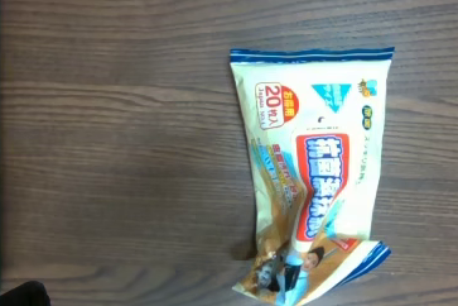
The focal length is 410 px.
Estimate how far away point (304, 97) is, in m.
0.327
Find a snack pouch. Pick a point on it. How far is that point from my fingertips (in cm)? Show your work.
Where the fingertips would meet: pixel (253, 305), depth ≈ 9.5 cm
Snack pouch: pixel (311, 91), depth ≈ 32.8 cm
Ahead = object depth - fingertip depth = 32.8 - 9.5 = 23.3 cm
Right of the fingertips ≈ 4.4 cm
Down from the fingertips ≈ -8.8 cm
Distance = sqrt(ahead^2 + right^2 + down^2) = sqrt(23.3^2 + 4.4^2 + (-8.8)^2) = 25.3 cm
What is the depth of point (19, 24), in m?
0.354
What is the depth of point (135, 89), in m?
0.359
